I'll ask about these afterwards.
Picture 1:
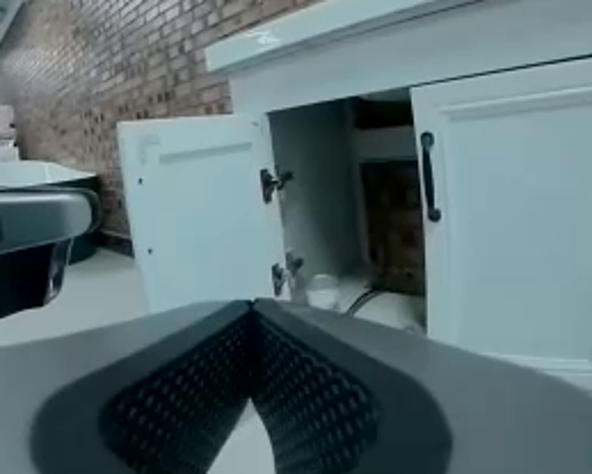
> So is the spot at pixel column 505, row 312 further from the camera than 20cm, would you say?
yes
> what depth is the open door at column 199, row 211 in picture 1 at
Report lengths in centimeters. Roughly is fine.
51cm
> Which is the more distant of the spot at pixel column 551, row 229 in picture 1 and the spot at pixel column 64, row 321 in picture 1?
the spot at pixel column 64, row 321 in picture 1
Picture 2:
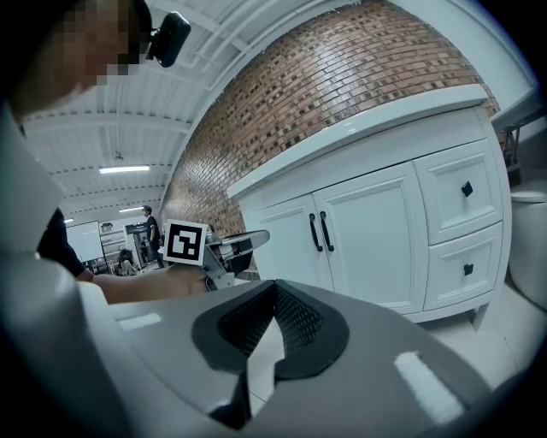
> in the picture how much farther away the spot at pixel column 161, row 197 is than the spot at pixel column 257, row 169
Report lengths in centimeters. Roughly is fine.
325cm
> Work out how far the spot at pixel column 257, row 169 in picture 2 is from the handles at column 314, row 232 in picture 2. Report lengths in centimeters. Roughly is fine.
29cm
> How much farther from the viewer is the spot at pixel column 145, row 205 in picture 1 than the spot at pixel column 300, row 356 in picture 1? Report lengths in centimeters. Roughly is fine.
34cm
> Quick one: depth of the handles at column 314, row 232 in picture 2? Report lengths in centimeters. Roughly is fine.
39cm
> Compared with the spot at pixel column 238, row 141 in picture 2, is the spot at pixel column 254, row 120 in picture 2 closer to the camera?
yes
